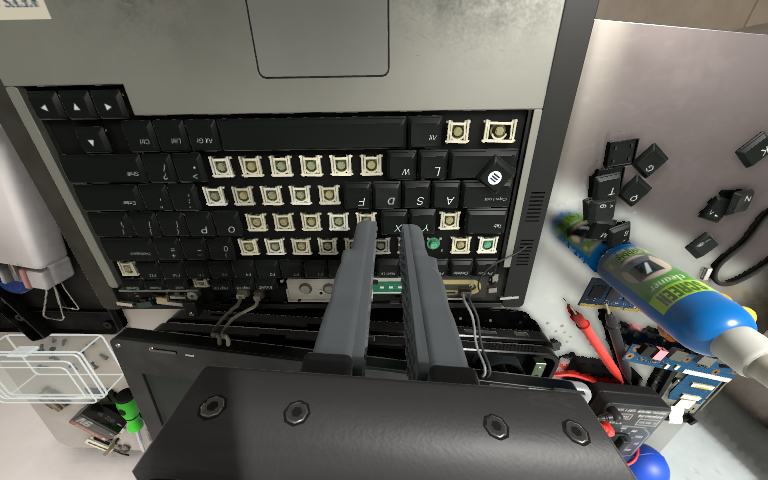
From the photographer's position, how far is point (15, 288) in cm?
24.5

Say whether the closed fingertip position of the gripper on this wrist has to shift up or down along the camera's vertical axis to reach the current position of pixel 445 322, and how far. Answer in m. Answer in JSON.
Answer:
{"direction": "down", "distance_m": 0.029}

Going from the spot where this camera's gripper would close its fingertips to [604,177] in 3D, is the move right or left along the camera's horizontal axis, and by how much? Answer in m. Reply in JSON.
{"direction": "right", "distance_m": 0.154}

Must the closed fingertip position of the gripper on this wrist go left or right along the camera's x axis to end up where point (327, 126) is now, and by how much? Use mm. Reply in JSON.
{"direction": "left", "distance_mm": 35}

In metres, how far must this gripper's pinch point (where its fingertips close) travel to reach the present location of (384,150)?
0.054

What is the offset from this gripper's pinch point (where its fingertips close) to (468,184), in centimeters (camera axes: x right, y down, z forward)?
(5.1, -3.2, 1.2)

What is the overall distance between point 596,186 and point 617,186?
0.014 m

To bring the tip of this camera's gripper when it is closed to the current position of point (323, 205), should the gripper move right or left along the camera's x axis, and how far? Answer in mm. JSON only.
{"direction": "left", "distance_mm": 44}

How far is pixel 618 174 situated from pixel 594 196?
0.020 metres

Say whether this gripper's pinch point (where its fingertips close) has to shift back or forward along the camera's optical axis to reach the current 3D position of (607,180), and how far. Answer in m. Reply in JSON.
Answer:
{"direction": "forward", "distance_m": 0.034}

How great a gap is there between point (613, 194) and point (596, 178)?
0.019 meters

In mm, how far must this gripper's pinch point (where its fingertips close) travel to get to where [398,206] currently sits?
28

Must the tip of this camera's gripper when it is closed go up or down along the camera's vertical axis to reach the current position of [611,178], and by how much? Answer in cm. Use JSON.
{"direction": "up", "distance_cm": 4.1}

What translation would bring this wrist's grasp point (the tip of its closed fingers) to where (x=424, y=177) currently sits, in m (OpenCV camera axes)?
(0.023, -0.036, 0.010)

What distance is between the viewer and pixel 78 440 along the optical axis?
14.16 inches

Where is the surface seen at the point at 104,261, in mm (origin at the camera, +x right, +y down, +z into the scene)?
(-206, 16, 211)

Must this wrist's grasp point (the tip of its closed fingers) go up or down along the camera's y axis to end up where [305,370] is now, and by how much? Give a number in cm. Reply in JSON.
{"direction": "down", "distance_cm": 3.4}

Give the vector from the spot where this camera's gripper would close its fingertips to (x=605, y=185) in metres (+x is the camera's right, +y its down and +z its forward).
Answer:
(0.156, -0.036, 0.036)

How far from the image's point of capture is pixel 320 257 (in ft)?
0.698

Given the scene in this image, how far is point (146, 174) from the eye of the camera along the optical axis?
181 millimetres
